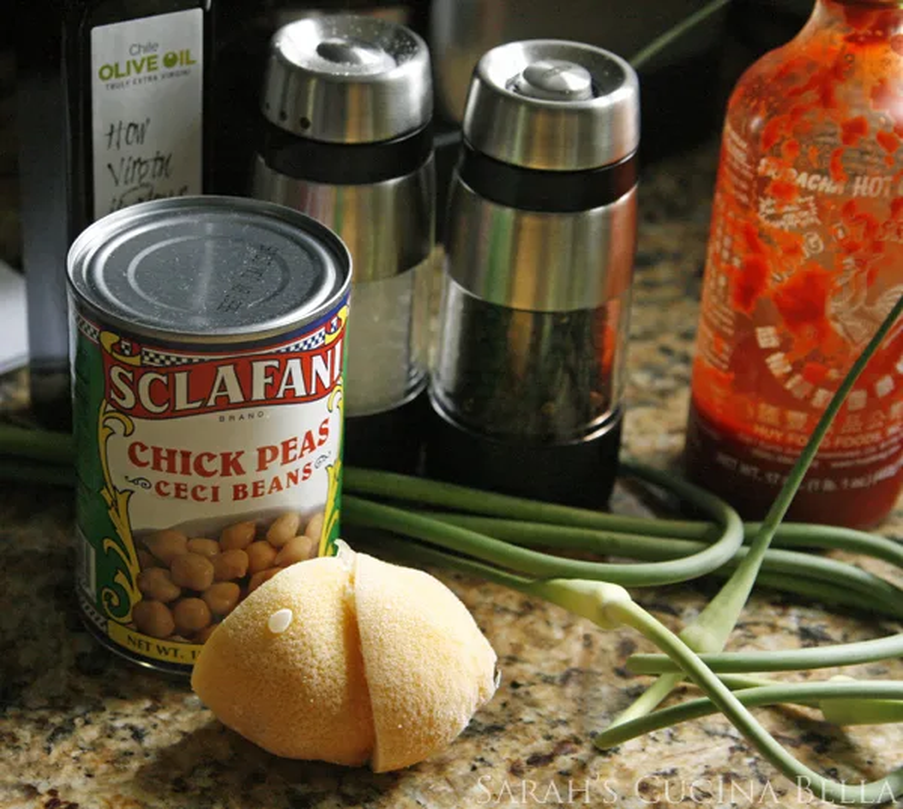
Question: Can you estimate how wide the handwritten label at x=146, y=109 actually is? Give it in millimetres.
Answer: Approx. 33 millimetres

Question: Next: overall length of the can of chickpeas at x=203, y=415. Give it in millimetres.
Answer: Approx. 128 millimetres

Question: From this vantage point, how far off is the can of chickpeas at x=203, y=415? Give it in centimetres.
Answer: Approx. 58.4 centimetres

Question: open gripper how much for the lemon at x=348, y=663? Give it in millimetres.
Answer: Approx. 78 millimetres

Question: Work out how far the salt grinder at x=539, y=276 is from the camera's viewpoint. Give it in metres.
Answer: Approx. 0.649 metres

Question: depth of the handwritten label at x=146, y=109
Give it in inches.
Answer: Approx. 26.1 inches

